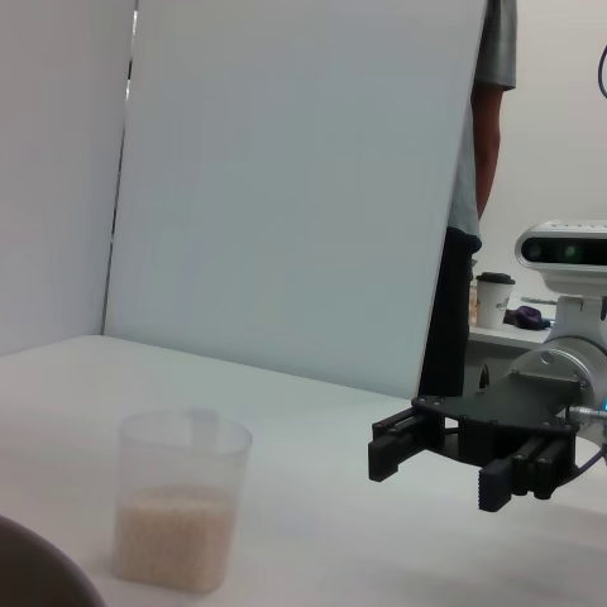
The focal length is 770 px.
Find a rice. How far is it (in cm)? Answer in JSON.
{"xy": [173, 538], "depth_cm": 38.9}
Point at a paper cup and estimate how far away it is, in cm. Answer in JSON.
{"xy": [496, 300], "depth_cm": 209.3}
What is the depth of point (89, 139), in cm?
87.5
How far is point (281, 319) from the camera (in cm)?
90.6
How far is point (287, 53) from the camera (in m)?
0.869
